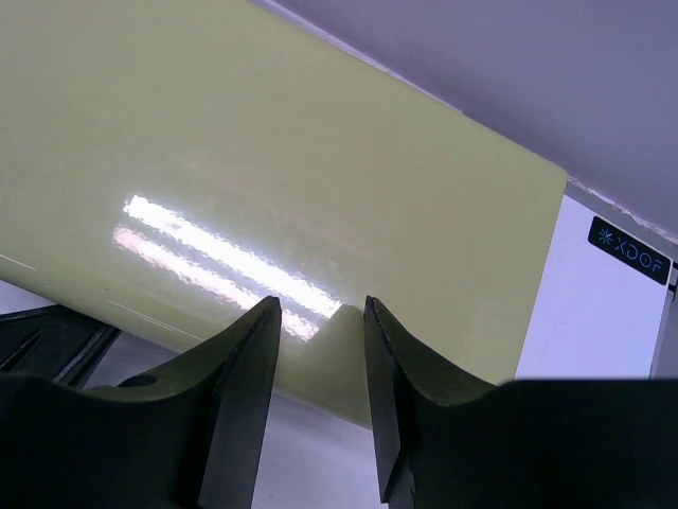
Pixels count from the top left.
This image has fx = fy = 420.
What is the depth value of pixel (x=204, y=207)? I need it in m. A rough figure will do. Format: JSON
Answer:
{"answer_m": 0.15}
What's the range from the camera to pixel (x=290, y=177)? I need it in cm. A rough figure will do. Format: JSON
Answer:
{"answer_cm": 16}
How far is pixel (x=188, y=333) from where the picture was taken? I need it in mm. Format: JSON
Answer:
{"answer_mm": 146}
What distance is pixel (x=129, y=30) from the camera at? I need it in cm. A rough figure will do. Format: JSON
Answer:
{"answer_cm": 16}
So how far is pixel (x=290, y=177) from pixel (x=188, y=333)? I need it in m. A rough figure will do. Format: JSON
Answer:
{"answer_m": 0.07}
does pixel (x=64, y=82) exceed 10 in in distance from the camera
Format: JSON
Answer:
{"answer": false}
